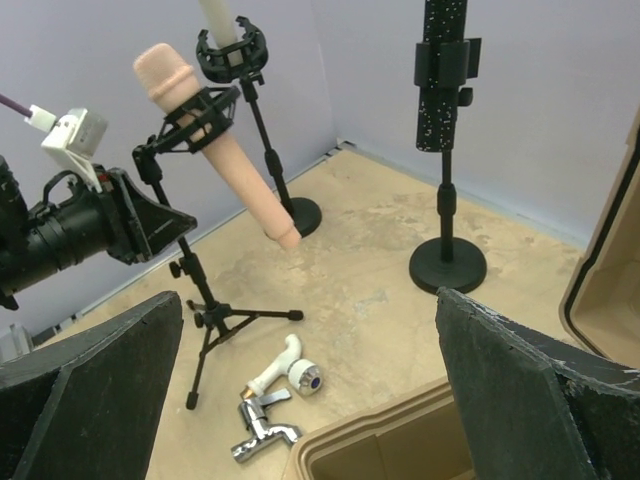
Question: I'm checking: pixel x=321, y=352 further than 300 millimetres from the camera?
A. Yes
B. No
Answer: A

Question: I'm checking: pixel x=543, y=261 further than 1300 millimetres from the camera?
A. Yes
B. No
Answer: B

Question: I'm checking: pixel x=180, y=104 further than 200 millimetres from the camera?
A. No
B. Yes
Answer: B

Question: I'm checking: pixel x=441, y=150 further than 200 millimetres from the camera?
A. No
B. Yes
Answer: B

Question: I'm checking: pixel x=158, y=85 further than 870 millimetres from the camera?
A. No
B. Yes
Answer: A

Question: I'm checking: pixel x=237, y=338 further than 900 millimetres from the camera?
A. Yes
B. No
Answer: B

